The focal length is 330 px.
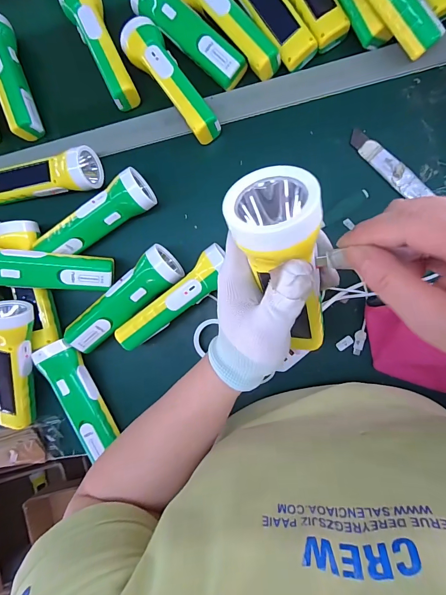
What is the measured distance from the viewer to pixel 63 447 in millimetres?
465

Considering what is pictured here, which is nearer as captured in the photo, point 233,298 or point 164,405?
point 233,298

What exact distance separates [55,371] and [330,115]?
46.6cm

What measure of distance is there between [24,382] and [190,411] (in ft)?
0.857

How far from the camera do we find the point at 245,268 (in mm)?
216

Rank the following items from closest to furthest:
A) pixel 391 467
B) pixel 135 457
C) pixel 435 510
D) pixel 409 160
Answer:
1. pixel 435 510
2. pixel 391 467
3. pixel 135 457
4. pixel 409 160

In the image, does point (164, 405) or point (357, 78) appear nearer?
point (164, 405)

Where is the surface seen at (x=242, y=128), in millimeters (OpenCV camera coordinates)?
(26, -215, 406)

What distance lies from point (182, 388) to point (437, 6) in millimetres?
504

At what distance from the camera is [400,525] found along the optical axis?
194 millimetres

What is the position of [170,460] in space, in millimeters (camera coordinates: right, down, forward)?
(-44, 138, 283)

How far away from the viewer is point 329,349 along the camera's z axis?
39.1 centimetres

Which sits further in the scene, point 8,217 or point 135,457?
point 8,217

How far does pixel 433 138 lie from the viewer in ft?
1.208

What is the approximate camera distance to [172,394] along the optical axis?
30.1cm

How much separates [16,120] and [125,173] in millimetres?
187

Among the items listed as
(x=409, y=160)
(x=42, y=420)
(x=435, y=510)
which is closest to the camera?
(x=435, y=510)

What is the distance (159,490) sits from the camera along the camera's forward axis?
11.04 inches

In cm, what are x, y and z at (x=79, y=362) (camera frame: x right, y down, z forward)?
(-18.5, 8.4, 43.0)

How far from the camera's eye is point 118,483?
297mm

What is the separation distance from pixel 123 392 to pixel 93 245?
0.199 meters

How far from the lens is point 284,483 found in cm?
23.1

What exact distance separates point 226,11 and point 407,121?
10.02 inches
